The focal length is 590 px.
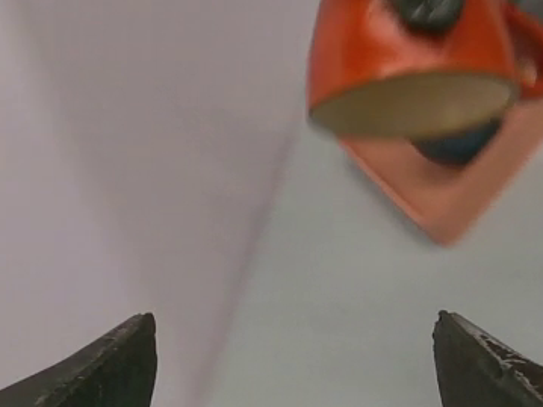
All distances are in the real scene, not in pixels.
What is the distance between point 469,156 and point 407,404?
8.97 inches

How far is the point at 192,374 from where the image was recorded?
2.377 feet

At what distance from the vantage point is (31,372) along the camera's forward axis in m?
0.610

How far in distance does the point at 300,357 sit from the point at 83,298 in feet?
0.811

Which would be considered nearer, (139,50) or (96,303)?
(96,303)

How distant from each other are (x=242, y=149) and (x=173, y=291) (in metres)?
0.215

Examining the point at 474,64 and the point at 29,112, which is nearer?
the point at 474,64

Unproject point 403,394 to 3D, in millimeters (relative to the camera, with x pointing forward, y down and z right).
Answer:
(490, 164, 113)

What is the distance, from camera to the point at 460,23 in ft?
0.541

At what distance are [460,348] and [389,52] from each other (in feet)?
0.285

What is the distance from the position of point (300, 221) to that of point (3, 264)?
33.3cm

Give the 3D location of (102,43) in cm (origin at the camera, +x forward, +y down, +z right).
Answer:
(70.2, -18.1, -19.2)

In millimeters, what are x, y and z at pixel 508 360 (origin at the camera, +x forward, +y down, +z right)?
(105, 29, 44)

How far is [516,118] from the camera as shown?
0.505m

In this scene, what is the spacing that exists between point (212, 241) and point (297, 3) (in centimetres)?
38.4

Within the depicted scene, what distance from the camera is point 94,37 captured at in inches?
27.43

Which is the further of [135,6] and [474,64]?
[135,6]

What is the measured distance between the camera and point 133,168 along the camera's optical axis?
27.86 inches

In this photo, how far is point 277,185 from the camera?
0.811 meters

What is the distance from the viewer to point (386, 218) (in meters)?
0.615

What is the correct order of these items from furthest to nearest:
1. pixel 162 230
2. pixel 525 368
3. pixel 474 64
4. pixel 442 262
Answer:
pixel 162 230
pixel 442 262
pixel 474 64
pixel 525 368

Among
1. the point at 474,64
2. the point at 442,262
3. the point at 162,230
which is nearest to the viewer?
the point at 474,64

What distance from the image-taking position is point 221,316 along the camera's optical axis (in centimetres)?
75.8
